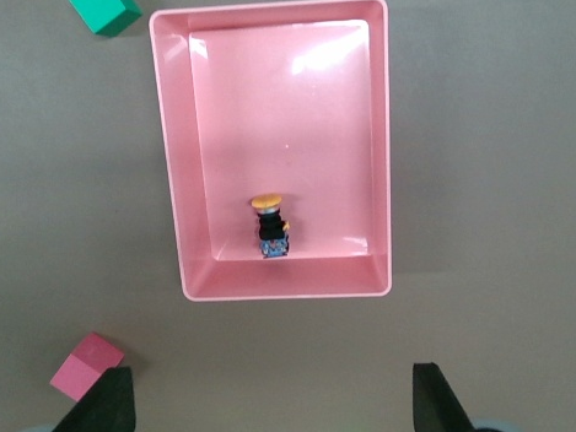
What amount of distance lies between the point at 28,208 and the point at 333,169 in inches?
16.40

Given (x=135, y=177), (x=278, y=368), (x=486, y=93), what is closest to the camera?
(x=486, y=93)

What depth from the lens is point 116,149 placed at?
0.62 meters

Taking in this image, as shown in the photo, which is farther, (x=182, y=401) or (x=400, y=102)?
(x=182, y=401)

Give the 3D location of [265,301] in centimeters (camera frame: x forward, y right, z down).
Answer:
(66.5, -3.0, 11.8)

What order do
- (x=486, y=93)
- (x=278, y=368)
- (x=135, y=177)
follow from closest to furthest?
1. (x=486, y=93)
2. (x=135, y=177)
3. (x=278, y=368)

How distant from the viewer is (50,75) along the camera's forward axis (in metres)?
0.60

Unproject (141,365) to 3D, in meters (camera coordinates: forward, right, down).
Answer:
(0.713, -0.214, 0.219)

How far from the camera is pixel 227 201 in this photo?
62.9 centimetres

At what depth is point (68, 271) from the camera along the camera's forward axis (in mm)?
679

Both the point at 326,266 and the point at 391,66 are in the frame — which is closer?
the point at 391,66

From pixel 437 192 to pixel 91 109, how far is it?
17.86 inches

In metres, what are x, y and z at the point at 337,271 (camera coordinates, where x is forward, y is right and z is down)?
(0.596, 0.062, 0.069)

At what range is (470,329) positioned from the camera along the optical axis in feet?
2.13

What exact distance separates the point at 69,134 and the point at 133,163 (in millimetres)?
90

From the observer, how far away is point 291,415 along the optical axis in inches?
28.14

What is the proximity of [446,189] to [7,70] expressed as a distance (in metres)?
0.58

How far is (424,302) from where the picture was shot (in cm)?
64.3

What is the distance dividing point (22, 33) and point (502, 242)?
26.07 inches

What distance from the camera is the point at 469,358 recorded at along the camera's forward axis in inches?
26.04

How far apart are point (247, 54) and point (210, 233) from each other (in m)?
0.24

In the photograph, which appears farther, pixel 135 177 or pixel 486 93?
pixel 135 177

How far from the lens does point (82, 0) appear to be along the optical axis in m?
0.53
